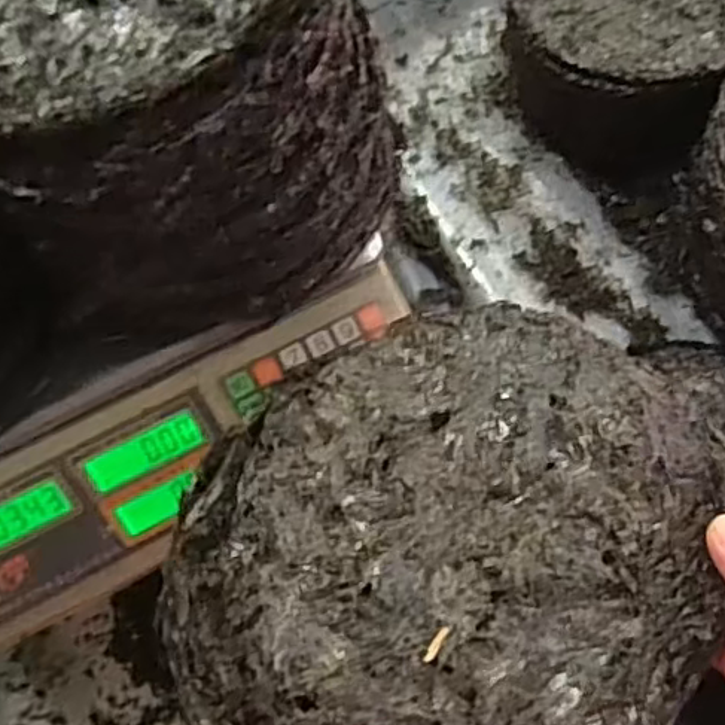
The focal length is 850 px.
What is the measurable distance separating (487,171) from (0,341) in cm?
35.5

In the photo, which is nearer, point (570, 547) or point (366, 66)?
point (570, 547)

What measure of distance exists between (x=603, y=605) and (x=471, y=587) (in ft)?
0.177

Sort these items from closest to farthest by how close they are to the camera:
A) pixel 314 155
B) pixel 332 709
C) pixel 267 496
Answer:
pixel 332 709 < pixel 267 496 < pixel 314 155

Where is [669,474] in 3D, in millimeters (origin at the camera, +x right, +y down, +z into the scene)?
(129, 47, 340)

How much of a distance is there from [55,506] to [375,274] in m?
0.234

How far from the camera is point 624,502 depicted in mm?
335

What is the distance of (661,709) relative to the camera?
1.049 ft

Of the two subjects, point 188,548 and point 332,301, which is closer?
point 188,548

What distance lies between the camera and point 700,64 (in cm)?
54.1

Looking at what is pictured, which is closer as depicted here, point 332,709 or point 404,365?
point 332,709

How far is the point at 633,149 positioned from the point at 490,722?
0.450m

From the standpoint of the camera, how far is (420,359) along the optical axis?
1.182ft

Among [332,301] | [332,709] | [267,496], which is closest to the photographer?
[332,709]

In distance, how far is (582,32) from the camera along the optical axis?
0.577m

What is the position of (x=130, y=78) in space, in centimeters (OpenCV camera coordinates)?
(-8.6, -10.9, 35.4)

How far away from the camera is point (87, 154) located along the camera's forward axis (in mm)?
365

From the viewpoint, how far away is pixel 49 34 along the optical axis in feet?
1.206

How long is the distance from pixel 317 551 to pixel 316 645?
0.112 feet

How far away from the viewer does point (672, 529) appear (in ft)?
1.102

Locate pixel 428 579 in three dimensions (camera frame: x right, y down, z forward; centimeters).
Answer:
(2.6, 8.3, 32.4)

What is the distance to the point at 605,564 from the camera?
12.89 inches

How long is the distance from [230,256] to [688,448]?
0.766 ft
